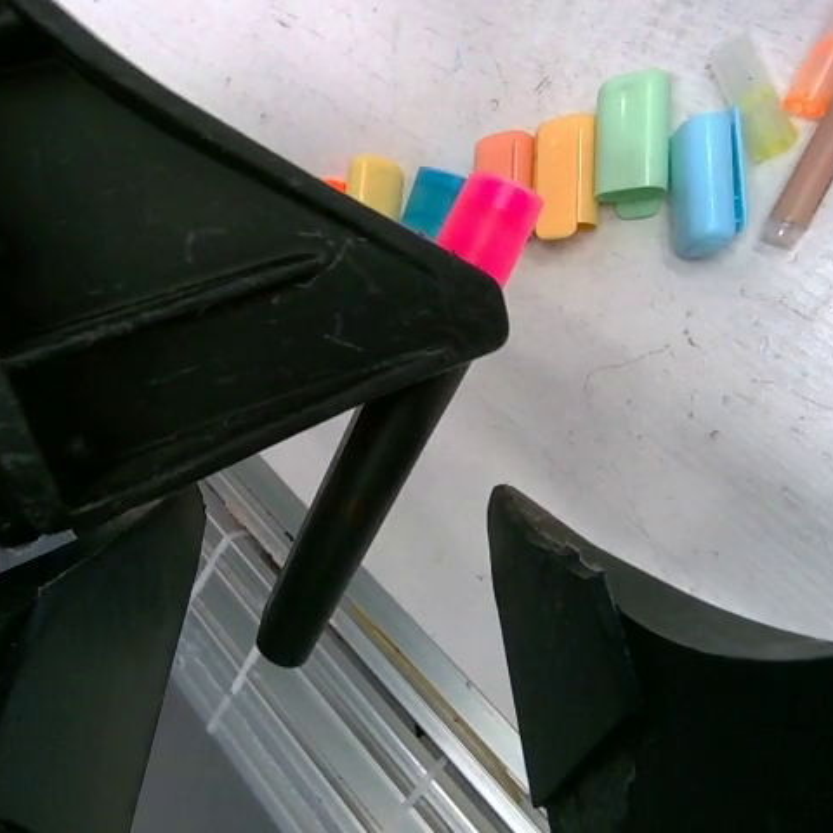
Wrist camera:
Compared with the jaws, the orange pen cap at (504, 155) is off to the right.
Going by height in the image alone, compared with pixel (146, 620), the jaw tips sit higher.
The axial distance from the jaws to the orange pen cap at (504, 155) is 152 millimeters.
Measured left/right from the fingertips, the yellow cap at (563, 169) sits 72 millimeters to the right.
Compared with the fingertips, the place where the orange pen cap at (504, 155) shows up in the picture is higher.
